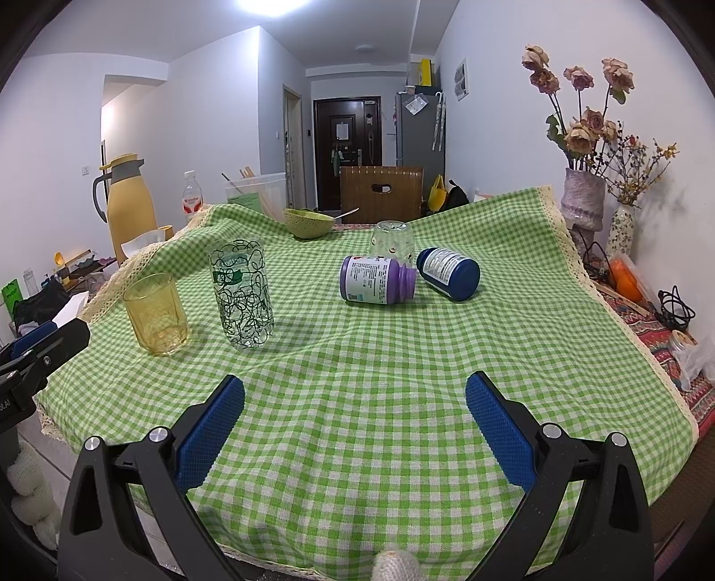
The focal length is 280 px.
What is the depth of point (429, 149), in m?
2.746
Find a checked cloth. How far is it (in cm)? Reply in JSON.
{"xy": [356, 448], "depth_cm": 18.7}
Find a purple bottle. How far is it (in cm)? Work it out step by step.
Pixel: (378, 281)
Endpoints: (340, 278), (415, 283)
Apparent size = √((415 - 340)² + (283 - 278)²) = 75 px
True size ≈ 9.8 cm
Distance from the camera = focal length · true size / apparent size = 280 · 9.8 / 75 = 36.6 cm
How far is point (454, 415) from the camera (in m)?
0.200
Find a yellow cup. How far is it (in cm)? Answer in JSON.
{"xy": [152, 301], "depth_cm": 25.1}
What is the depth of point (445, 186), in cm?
280.4
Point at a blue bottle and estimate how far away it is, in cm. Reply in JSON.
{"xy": [452, 273], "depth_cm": 35.8}
